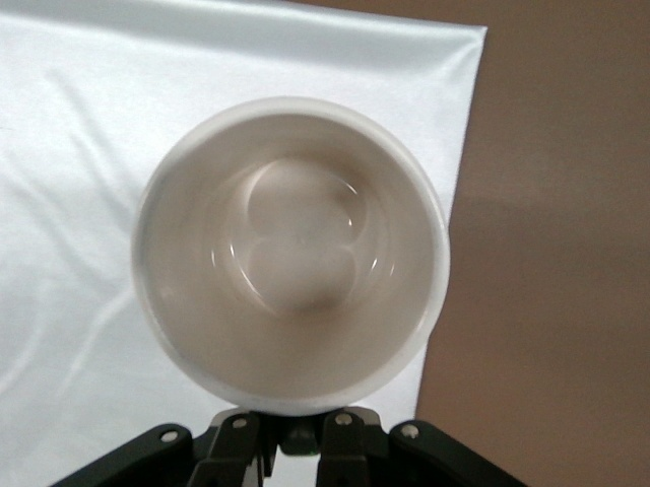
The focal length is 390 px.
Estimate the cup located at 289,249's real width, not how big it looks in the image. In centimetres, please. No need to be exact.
10 centimetres
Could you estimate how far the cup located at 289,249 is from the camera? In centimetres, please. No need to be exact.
19 centimetres
